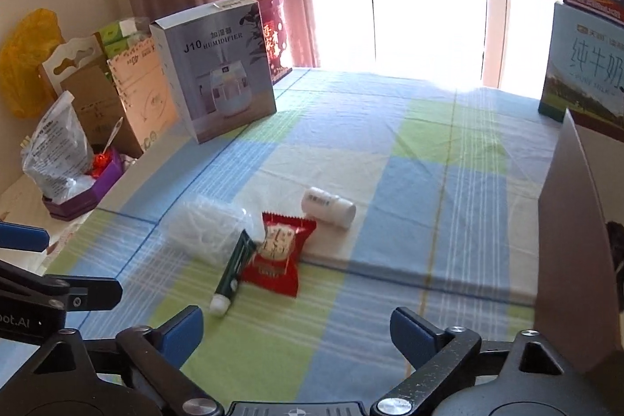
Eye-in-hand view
Give me the direct distance from the small white bottle at pixel [333, 209] to the red snack packet at pixel [271, 269]. Measure in inches. Answer in JSON.
Answer: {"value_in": 3.1}
Which is closer to where the photo was taken from, the small white bottle or the brown box at pixel [577, 261]? Answer in JSON.
Answer: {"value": "brown box"}
I'd like the real length of the small white bottle, please. Measure in inches. Answer in JSON.
Answer: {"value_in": 2.0}
Quick check: width of the small white bottle in inches? Answer in JSON.
Answer: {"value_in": 1.0}
